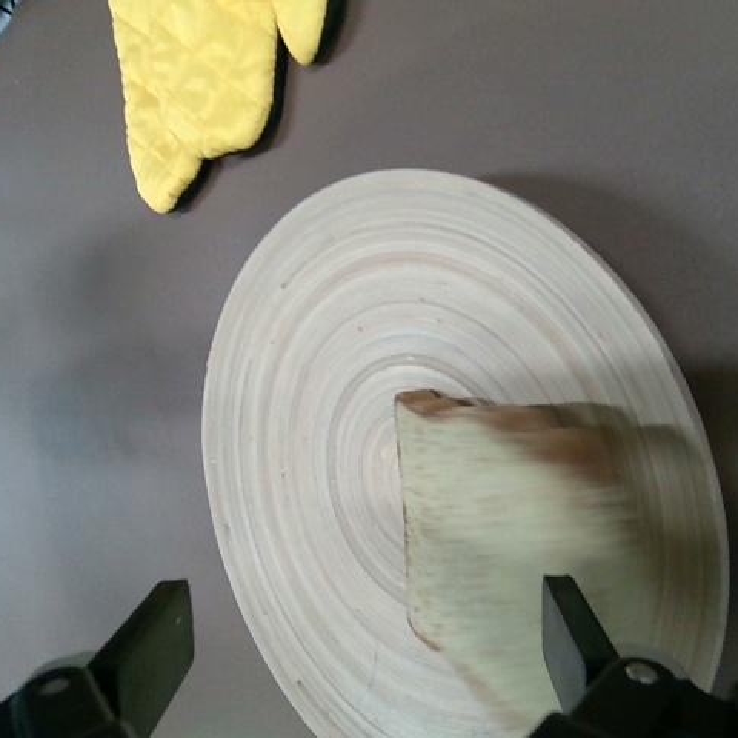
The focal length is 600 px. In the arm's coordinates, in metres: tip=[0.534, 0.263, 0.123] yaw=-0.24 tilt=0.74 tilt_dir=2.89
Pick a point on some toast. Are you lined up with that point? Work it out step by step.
Toast: pixel (509, 523)
Where the gripper would land if lowered vertically: (529, 506)
Offset right in the image ≈ -0.008 m
Offset up in the image ≈ -0.009 m
Image right, in the arm's axes = (cos(yaw), sin(yaw)) = (cos(-0.24), sin(-0.24)) = (0.971, -0.238)
Image up, in the arm's axes = (-sin(yaw), cos(yaw)) = (0.238, 0.971)
Move = offset right × image right + offset up × image up = -0.008 × (0.971, -0.238) + (-0.009) × (0.238, 0.971) = (-0.010, -0.007) m
Target = tip + move = (0.534, 0.263) + (-0.010, -0.007) = (0.524, 0.256) m
Distance to move = √((-0.010)² + (-0.007)²) = 0.012 m
Lined up (within 0.02 m)? 0.012 < 0.02, so yes
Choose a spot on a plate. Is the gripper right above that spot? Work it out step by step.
Plate: pixel (311, 400)
Where the gripper would land if lowered vertically: (529, 506)
Offset right in the image ≈ -0.154 m
Offset up in the image ≈ 0.023 m
Image right, in the arm's axes = (cos(yaw), sin(yaw)) = (cos(-0.24), sin(-0.24)) = (0.971, -0.238)
Image up, in the arm's axes = (-sin(yaw), cos(yaw)) = (0.238, 0.971)
Move = offset right × image right + offset up × image up = -0.154 × (0.971, -0.238) + 0.023 × (0.238, 0.971) = (-0.144, 0.059) m
Target = tip + move = (0.534, 0.263) + (-0.144, 0.059) = (0.390, 0.322) m
Distance to move = √((-0.144)² + 0.059²) = 0.156 m
Lined up (within 0.02 m)? 0.156 ≥ 0.02, so no
